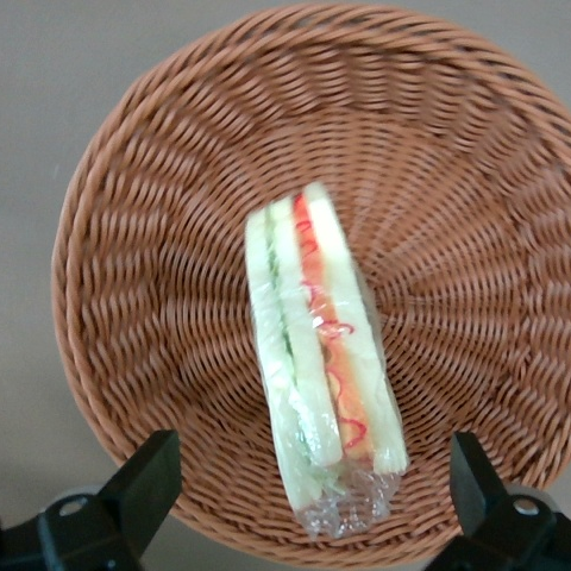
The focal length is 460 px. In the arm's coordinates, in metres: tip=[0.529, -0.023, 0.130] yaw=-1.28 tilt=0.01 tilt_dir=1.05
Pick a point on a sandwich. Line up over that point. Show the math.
Sandwich: pixel (321, 357)
Going straight down, the gripper lands at: (322, 417)
Offset right in the picture ≈ -0.001 m
Offset up in the picture ≈ 0.020 m
Picture right, in the arm's axes = (cos(yaw), sin(yaw)) = (cos(-1.28), sin(-1.28)) = (0.287, -0.958)
Picture up, in the arm's axes = (-sin(yaw), cos(yaw)) = (0.958, 0.287)
Move = offset right × picture right + offset up × picture up = -0.001 × (0.287, -0.958) + 0.020 × (0.958, 0.287) = (0.019, 0.007) m
Target = tip + move = (0.529, -0.023) + (0.019, 0.007) = (0.548, -0.016) m
Distance to move = √(0.019² + 0.007²) = 0.02025 m
Lined up to begin with (within 0.02 m)? 0.02025 ≥ 0.02, so no
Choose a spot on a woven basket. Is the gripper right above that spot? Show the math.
Woven basket: pixel (504, 237)
Going straight down, the gripper lands at: (322, 417)
Offset right in the picture ≈ 0.100 m
Offset up in the picture ≈ 0.065 m
Picture right, in the arm's axes = (cos(yaw), sin(yaw)) = (cos(-1.28), sin(-1.28)) = (0.287, -0.958)
Picture up, in the arm's axes = (-sin(yaw), cos(yaw)) = (0.958, 0.287)
Move = offset right × picture right + offset up × picture up = 0.100 × (0.287, -0.958) + 0.065 × (0.958, 0.287) = (0.091, -0.077) m
Target = tip + move = (0.529, -0.023) + (0.091, -0.077) = (0.620, -0.100) m
Distance to move = √(0.091² + (-0.077)²) = 0.119 m
Lined up (within 0.02 m)? 0.119 ≥ 0.02, so no
